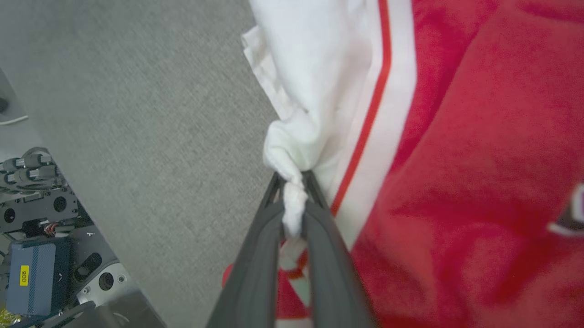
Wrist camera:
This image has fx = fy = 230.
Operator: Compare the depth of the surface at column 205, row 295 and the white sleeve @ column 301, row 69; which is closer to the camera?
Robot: white sleeve @ column 301, row 69
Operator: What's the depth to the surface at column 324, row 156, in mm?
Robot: 108
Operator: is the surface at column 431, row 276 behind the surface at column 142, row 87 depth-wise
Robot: No.
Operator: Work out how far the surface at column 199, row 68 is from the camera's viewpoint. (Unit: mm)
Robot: 121
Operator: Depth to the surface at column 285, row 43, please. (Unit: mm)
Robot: 99
